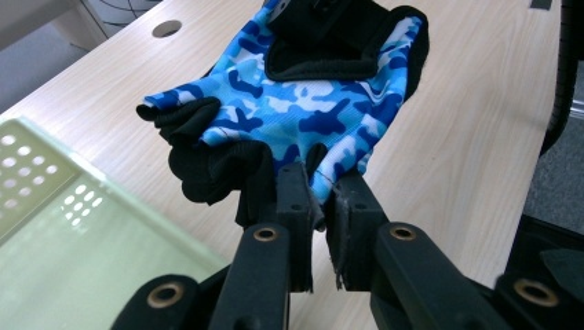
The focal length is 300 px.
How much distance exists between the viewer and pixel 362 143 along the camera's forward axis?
91mm

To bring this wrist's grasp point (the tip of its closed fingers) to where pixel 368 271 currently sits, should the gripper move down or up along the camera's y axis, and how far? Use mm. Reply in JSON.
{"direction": "down", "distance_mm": 20}

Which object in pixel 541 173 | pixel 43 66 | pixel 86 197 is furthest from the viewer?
pixel 43 66

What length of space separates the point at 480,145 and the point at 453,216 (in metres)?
0.080

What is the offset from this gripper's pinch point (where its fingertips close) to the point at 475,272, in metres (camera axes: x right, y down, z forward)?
(0.122, 0.070, 0.099)

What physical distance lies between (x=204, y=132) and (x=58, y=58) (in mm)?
1213

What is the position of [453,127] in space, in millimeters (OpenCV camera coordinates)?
(155, -36, 285)

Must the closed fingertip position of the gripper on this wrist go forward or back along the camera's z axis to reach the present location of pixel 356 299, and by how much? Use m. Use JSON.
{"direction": "forward", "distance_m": 0.101}

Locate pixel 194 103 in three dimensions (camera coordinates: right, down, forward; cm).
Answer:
(-3.1, -1.9, 9.4)

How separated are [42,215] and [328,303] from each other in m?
0.290

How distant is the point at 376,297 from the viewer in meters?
0.073

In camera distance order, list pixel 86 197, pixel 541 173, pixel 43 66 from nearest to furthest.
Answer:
pixel 86 197, pixel 541 173, pixel 43 66

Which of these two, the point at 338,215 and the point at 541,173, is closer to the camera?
the point at 338,215

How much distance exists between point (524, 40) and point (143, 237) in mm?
452

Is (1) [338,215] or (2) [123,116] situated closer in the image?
(1) [338,215]

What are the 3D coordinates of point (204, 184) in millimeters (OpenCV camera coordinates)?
(-26, 6, 90)

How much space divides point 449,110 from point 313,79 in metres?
0.238

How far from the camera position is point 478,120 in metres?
0.285

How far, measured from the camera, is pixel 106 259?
0.259m

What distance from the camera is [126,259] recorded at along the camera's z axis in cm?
25.7

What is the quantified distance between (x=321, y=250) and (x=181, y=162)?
0.172m

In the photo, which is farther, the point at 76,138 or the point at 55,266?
the point at 76,138

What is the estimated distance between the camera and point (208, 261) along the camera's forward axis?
243mm

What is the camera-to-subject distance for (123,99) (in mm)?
381

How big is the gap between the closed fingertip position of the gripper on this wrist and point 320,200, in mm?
24

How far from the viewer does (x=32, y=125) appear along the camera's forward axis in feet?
0.909

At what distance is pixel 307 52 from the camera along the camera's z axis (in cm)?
11.5
